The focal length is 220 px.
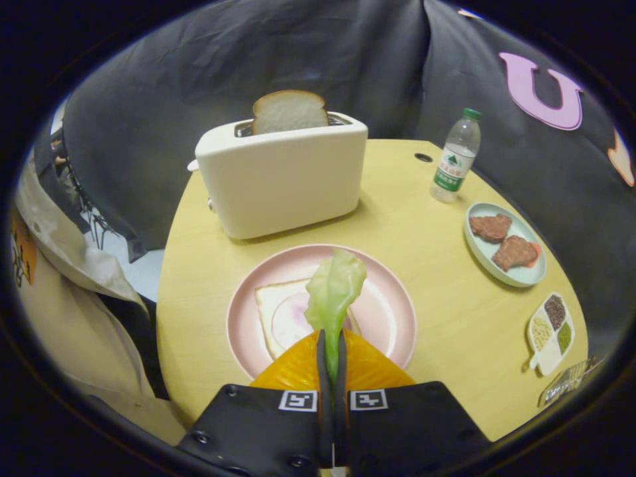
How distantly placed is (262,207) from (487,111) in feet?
2.188

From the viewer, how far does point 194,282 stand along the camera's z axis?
262mm

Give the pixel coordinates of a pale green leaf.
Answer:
(335,291)

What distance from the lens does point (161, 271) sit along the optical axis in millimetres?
273

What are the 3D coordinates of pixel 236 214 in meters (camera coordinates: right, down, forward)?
(-0.104, -0.035, 0.264)

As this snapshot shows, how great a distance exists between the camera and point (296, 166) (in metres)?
0.237

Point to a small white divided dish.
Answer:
[550,331]

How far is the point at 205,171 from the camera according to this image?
204 mm

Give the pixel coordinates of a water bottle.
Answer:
[456,158]

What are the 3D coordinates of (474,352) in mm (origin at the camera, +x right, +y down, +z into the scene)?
(196, 166, 183)

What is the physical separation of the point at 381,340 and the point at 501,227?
0.322 meters

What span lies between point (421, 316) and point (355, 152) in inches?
9.71

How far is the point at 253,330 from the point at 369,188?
341mm

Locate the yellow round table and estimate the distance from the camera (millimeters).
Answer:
[454,318], 220 millimeters

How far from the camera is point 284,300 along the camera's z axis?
0.706 ft

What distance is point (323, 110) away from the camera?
230 mm

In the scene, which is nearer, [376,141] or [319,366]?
[319,366]

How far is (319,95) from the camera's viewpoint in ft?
1.854

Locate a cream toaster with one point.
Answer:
(283, 175)

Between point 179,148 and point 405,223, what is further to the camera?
point 179,148

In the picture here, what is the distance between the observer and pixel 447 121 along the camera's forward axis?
528 millimetres

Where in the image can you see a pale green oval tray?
(521, 273)

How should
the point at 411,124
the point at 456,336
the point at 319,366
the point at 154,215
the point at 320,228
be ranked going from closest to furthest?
the point at 319,366 → the point at 456,336 → the point at 320,228 → the point at 411,124 → the point at 154,215
